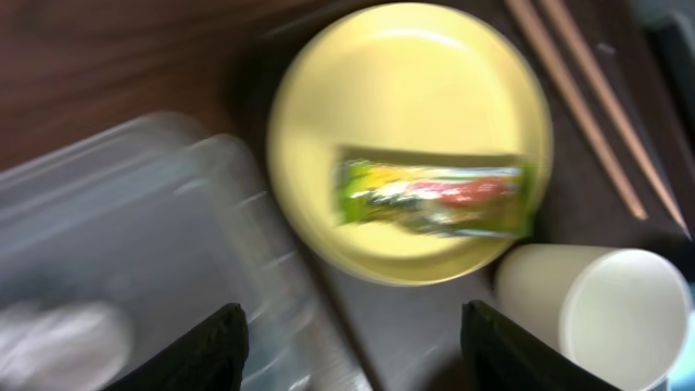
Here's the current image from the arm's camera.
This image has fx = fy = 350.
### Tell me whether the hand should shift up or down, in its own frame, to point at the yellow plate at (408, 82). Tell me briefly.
Shift up.

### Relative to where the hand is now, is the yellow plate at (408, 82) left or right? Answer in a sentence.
The lateral correction needed for the yellow plate at (408, 82) is to the right.

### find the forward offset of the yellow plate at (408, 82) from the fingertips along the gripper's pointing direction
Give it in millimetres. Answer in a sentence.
In the gripper's forward direction, the gap from the tips to the yellow plate at (408, 82) measures 189 millimetres.

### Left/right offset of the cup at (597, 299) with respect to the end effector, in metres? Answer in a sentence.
With respect to the gripper tips, the lateral displacement of the cup at (597, 299) is 0.164 metres to the right.

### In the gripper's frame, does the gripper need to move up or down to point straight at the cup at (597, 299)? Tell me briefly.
The gripper should go down.

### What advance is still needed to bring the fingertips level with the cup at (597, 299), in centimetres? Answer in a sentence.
For the fingertips to be even with the cup at (597, 299), the arm must advance 10.7 centimetres.

